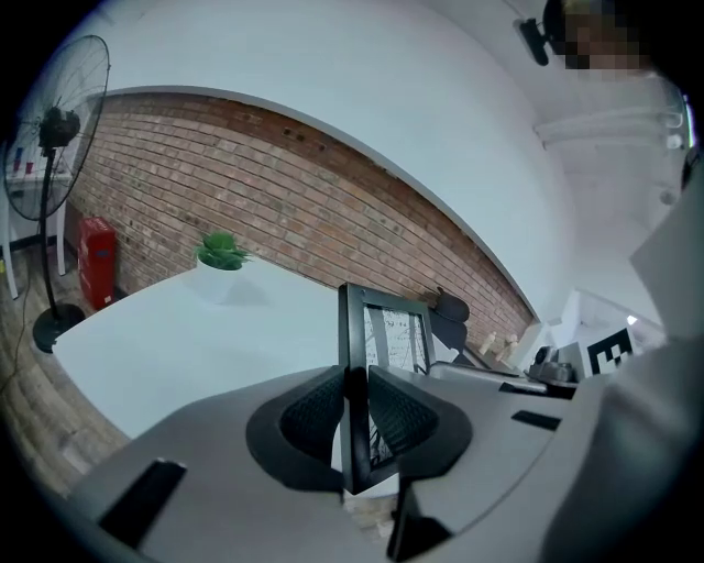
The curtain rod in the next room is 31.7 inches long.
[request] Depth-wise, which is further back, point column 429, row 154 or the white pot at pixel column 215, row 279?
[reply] Point column 429, row 154 is further.
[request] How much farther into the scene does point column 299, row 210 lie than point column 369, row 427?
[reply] Roughly 649 mm.
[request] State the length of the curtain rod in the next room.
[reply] The curtain rod is 31.7 inches long.
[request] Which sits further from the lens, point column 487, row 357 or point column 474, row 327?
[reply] Probably point column 474, row 327.
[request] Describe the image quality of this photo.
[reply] Wide fisheye view with dark corners, slightly soft
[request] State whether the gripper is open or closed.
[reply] Closed around a dark frame
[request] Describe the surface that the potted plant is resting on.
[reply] The plant is on a smooth white tabletop.
